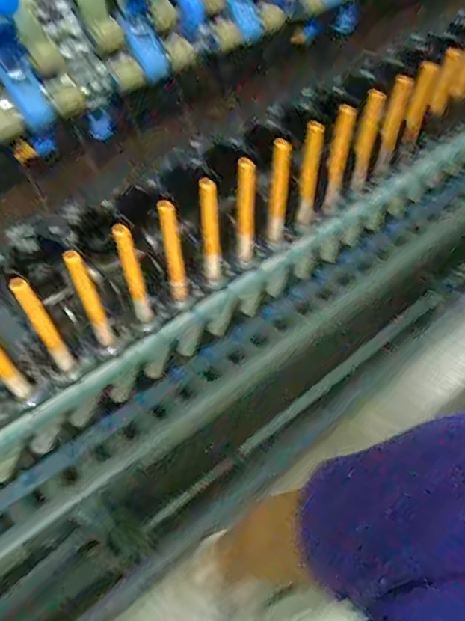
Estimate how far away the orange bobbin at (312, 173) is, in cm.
79.0
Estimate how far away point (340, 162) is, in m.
0.800
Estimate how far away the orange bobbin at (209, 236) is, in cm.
72.8
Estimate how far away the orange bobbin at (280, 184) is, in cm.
76.8
